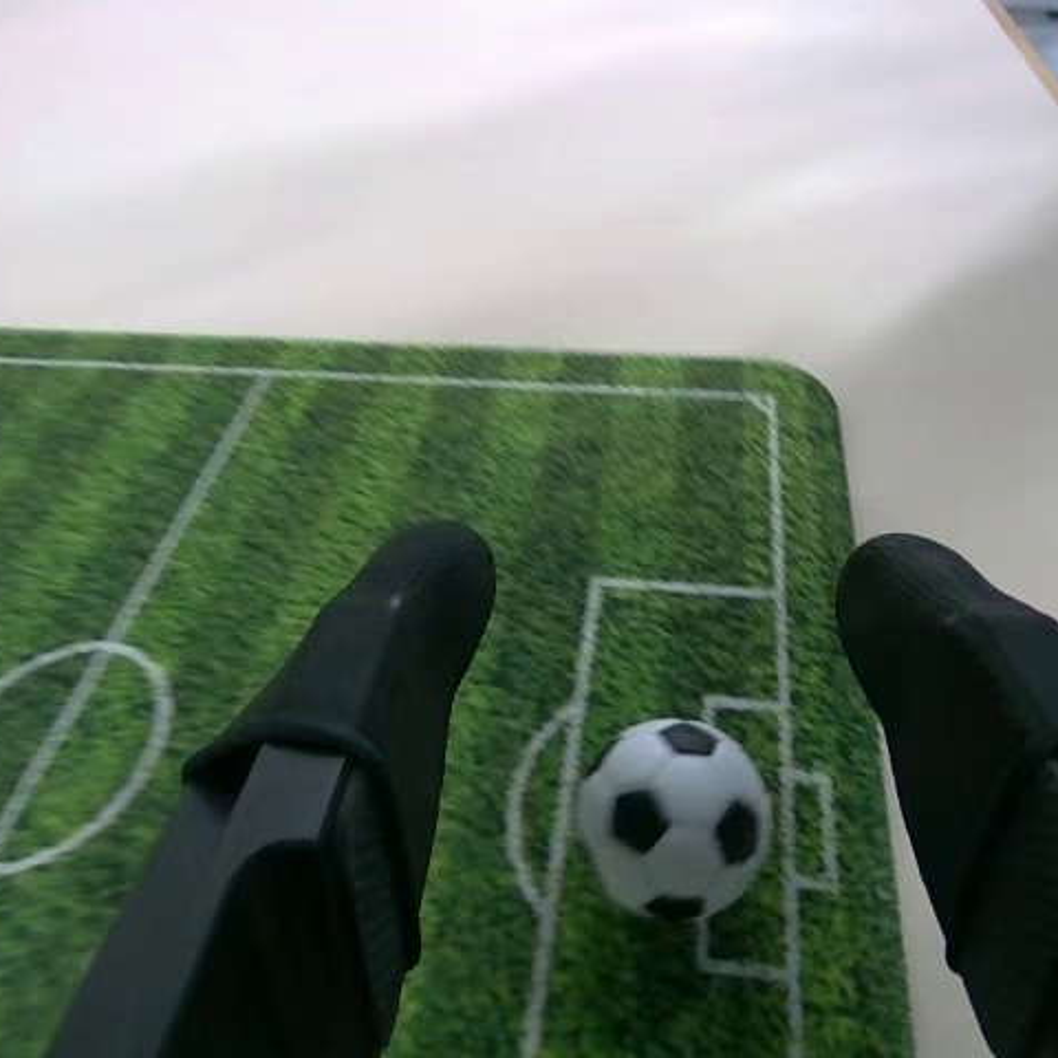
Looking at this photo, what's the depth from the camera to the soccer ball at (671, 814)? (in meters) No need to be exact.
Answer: 0.11
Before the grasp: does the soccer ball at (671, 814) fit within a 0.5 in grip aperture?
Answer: no
